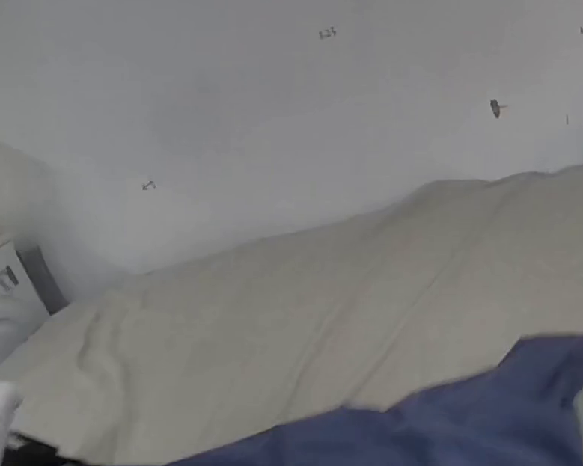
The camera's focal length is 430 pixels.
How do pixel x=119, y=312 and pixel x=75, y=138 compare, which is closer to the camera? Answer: Comparing pixel x=119, y=312 and pixel x=75, y=138, the smaller distance from the camera belongs to pixel x=119, y=312.
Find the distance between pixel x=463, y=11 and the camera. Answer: Along the camera's viewing axis, pixel x=463, y=11 is 87.2 cm out.
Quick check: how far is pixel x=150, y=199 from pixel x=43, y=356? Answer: Pixel x=150, y=199 and pixel x=43, y=356 sit about 56.2 cm from each other.
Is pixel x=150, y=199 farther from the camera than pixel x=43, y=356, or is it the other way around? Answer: Out of pixel x=150, y=199 and pixel x=43, y=356, the one further from the camera is pixel x=150, y=199.
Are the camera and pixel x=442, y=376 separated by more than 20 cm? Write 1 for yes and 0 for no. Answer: 1
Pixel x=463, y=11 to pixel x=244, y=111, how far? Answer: Pixel x=463, y=11 and pixel x=244, y=111 are 59.5 cm apart.
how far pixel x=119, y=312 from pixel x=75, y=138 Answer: distance from pixel x=119, y=312 to pixel x=75, y=138 is roughly 65.7 cm
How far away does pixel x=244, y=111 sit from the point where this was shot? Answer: The estimated depth of pixel x=244, y=111 from the camera is 111.0 cm.
